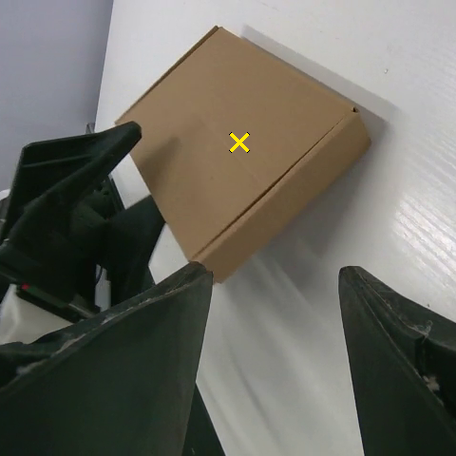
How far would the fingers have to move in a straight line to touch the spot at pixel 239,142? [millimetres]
127 mm
